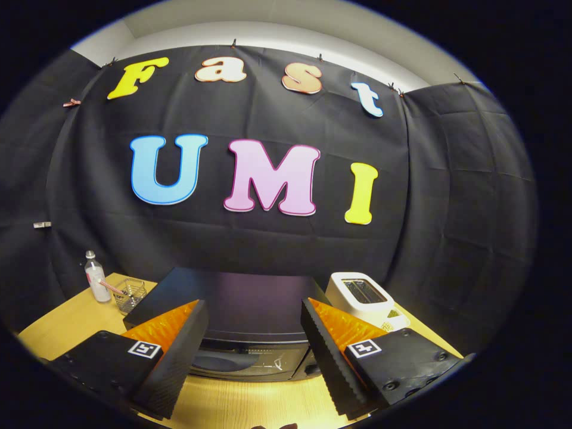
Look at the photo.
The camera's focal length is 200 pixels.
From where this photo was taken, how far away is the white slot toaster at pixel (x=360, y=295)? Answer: 42.4 centimetres
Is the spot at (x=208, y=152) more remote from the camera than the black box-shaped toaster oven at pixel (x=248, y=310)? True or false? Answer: true
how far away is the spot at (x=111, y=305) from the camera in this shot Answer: 35.0 centimetres
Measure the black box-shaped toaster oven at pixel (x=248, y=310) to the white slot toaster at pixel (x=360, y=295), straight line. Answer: 29.6 centimetres
